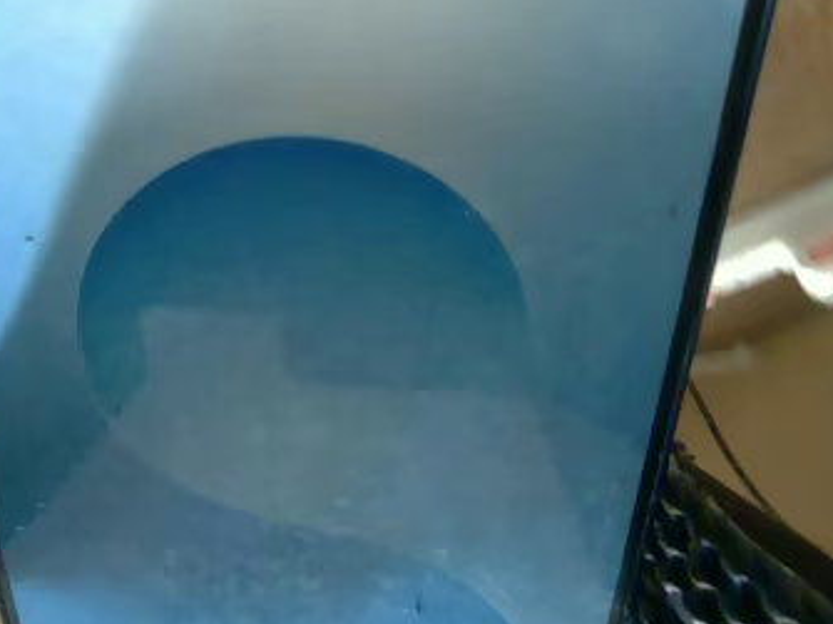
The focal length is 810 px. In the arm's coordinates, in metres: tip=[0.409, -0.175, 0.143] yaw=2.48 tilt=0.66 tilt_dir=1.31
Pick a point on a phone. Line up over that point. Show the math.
Phone: at (309, 36)
Going straight down, the gripper lands at: (317, 489)
Gap right in the picture ≈ 0.007 m
Gap up in the picture ≈ 0.048 m
Picture right, in the arm's axes = (cos(yaw), sin(yaw)) = (cos(2.48), sin(2.48)) = (-0.789, 0.614)
Picture up, in the arm's axes = (-sin(yaw), cos(yaw)) = (-0.614, -0.789)
Move = gap right * picture right + gap up * picture up = 0.007 * (-0.789, 0.614) + 0.048 * (-0.614, -0.789) = (-0.035, -0.034) m
Target = tip + move = (0.409, -0.175) + (-0.035, -0.034) = (0.374, -0.209) m
Length of the move = sqrt((-0.035)^2 + (-0.034)^2) = 0.049 m
Lined up to begin with (within 0.02 m)? 0.049 >= 0.02, so no
